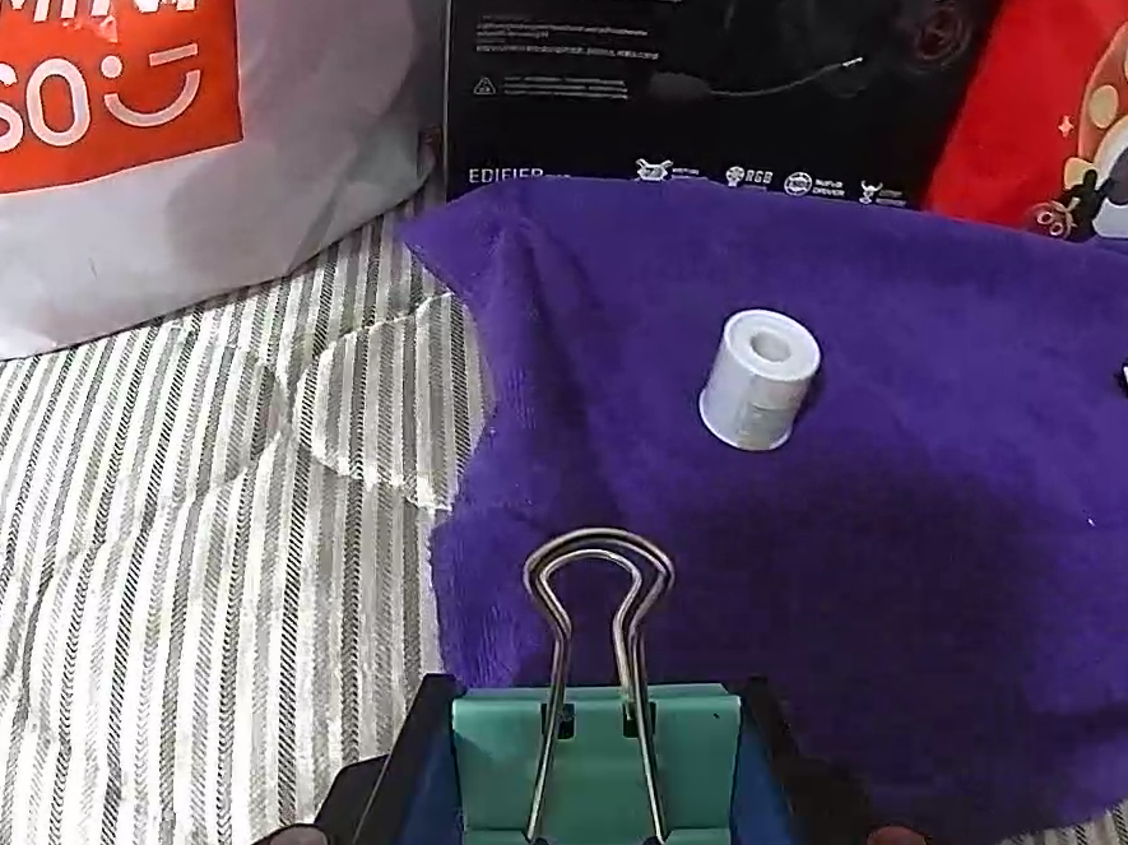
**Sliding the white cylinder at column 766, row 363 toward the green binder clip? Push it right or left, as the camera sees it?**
left

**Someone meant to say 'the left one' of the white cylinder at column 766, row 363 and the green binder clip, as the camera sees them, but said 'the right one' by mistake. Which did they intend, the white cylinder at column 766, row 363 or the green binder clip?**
the green binder clip

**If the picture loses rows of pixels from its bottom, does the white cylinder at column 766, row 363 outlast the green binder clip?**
yes

